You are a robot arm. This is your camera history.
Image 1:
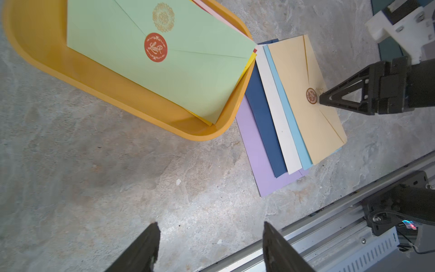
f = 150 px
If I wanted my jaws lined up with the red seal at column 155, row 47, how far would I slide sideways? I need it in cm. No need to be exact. left by 7
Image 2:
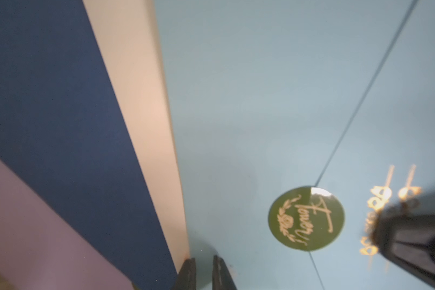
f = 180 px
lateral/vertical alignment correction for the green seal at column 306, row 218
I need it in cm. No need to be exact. right by 5; up by 2
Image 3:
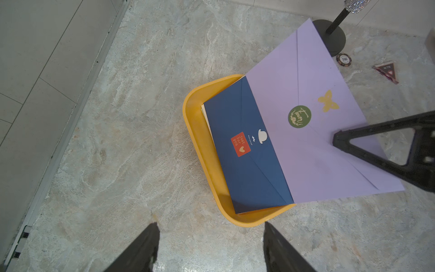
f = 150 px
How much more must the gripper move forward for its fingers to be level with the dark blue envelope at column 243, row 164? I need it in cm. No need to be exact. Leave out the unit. 18
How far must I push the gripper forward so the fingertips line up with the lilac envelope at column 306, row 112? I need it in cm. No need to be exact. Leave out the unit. 15
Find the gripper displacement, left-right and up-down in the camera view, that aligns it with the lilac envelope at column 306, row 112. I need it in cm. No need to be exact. right by 14; up by 2
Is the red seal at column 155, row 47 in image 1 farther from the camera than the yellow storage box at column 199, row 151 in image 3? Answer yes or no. no
